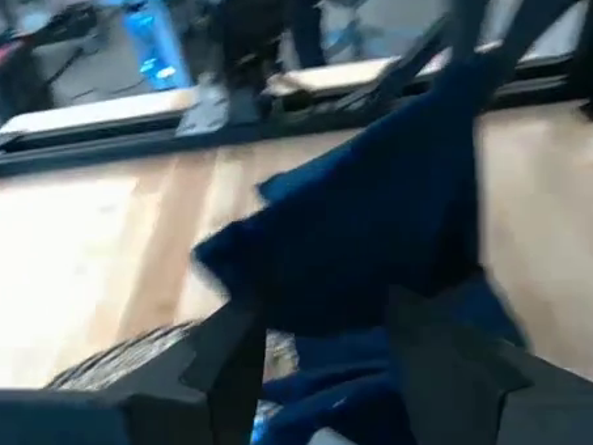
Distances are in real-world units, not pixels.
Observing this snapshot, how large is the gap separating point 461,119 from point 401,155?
20 millimetres

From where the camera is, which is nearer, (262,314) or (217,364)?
(217,364)

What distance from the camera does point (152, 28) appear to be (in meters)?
1.930

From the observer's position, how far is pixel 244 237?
0.111 meters

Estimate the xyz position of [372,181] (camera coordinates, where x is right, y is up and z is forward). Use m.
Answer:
(0.021, 0.011, 0.118)

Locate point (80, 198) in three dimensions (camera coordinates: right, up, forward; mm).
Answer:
(-242, 27, 468)

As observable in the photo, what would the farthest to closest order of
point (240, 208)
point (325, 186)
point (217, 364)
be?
point (240, 208) → point (325, 186) → point (217, 364)

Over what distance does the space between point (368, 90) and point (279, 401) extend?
0.363m

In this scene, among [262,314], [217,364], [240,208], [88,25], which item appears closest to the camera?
[217,364]

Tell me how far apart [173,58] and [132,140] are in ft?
5.550

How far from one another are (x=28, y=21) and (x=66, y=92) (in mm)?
1182

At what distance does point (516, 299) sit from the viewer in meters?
0.293

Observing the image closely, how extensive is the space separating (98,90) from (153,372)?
125.14 inches

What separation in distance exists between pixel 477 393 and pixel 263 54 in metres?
0.438

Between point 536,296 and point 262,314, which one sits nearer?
point 262,314

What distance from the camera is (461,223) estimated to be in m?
0.131

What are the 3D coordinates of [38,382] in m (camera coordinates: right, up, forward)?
(-0.188, -0.117, 0.300)

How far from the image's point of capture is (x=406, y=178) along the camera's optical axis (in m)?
0.120

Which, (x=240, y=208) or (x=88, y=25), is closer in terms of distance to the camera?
(x=240, y=208)

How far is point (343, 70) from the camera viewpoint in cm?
58.2

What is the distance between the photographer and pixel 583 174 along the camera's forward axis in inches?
14.74

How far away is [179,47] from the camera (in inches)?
77.62

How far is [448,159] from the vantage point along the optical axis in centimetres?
12.2
